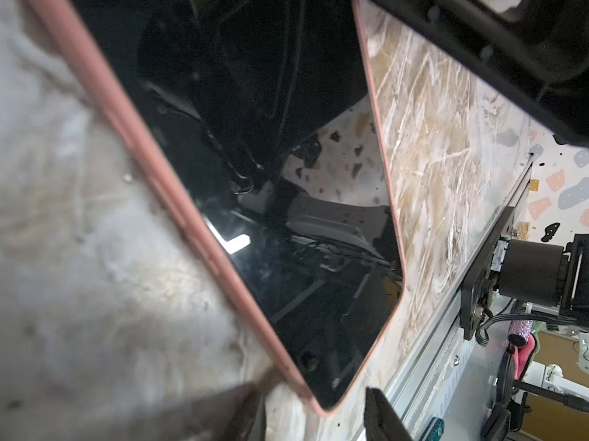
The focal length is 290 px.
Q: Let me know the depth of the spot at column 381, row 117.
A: 128 mm
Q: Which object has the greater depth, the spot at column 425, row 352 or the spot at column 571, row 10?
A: The spot at column 425, row 352
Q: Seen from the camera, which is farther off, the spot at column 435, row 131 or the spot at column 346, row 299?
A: The spot at column 435, row 131
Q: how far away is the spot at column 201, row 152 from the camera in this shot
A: 62 mm
